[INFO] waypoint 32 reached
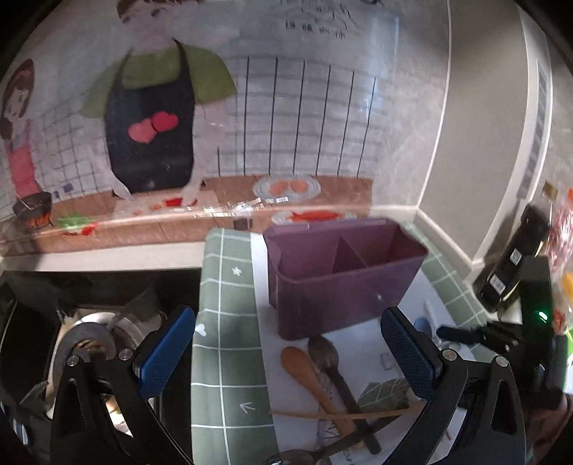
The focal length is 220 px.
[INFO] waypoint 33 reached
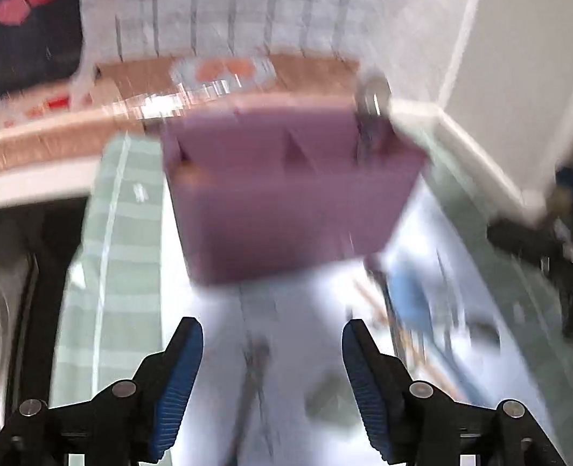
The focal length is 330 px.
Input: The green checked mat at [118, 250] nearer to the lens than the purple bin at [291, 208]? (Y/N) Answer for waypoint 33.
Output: N
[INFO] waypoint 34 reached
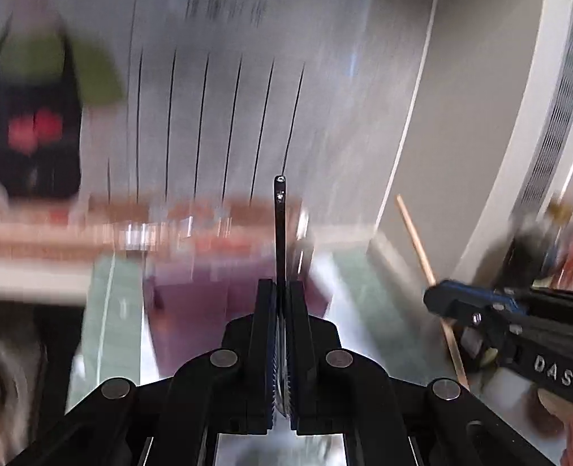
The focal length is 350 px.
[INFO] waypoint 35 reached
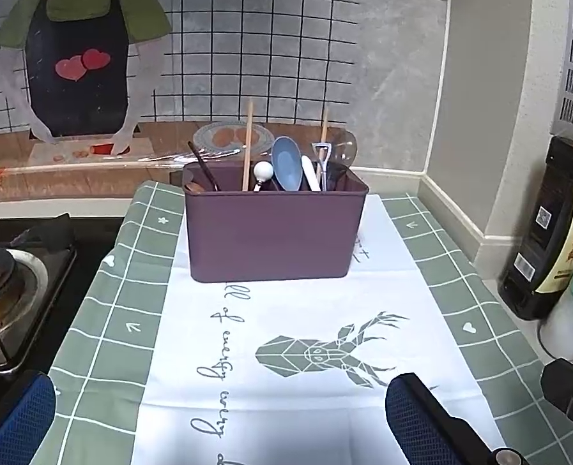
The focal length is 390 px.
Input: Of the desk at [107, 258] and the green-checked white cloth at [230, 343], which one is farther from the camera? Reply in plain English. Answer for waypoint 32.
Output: Measured from the camera, the farther of the green-checked white cloth at [230, 343] and the desk at [107, 258] is the desk.
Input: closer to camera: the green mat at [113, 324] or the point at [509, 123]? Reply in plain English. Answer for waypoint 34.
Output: The green mat at [113, 324] and the point at [509, 123] differ in depth, and the closer of them is the point at [509, 123].
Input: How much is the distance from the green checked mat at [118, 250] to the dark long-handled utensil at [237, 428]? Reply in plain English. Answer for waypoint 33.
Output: The green checked mat at [118, 250] and the dark long-handled utensil at [237, 428] sit about 17.1 cm from each other.
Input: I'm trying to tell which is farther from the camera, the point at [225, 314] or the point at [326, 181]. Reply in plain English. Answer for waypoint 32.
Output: Of the pair the point at [225, 314] and the point at [326, 181], the one farther out is the point at [326, 181].
